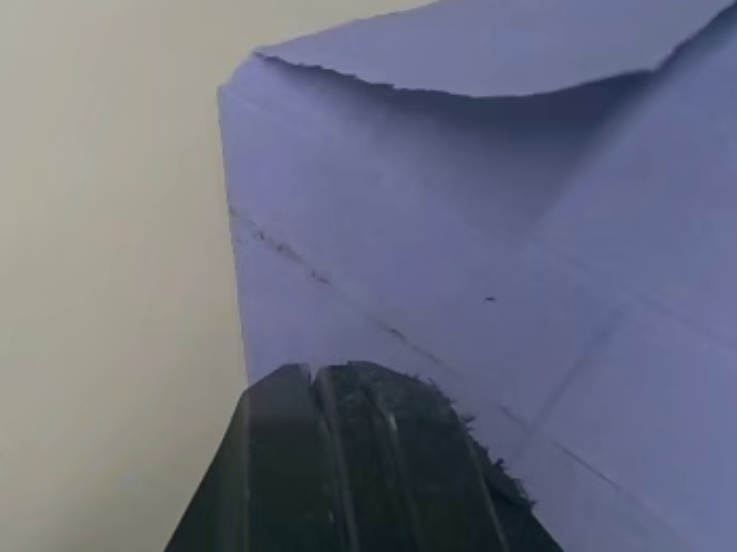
**Question:** Depth check: is the spot at 544,536 in front of the spot at 70,437 from the camera's point of view?
**Answer:** Yes.

**Question:** Of the spot at 469,542 and the spot at 570,267, which has the smaller depth?
**Answer:** The spot at 469,542.

**Question:** Depth of the spot at 190,118 from the viewer, in inches?
**Answer:** 5.0in.

**Question:** The spot at 307,66: less than 10in from camera?
**Answer:** Yes.

**Question:** Tell me the distance from the camera to the spot at 246,160. Use inches.
**Answer:** 4.7in.

